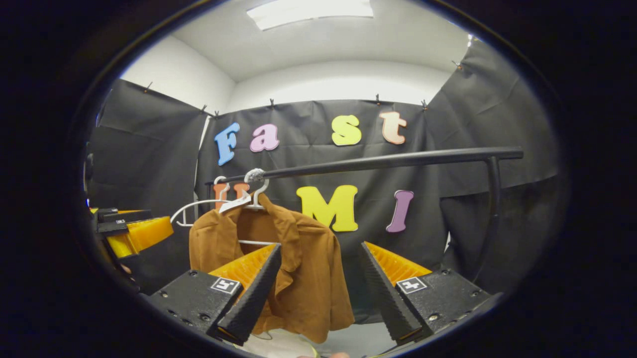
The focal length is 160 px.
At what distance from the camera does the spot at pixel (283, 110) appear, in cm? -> 104.2 cm
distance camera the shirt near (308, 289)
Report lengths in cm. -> 29.1 cm
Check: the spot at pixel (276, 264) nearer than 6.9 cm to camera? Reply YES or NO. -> NO
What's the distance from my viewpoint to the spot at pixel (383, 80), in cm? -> 137.3 cm
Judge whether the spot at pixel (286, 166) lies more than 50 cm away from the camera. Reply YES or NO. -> YES
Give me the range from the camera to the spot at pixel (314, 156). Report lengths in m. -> 0.953 m
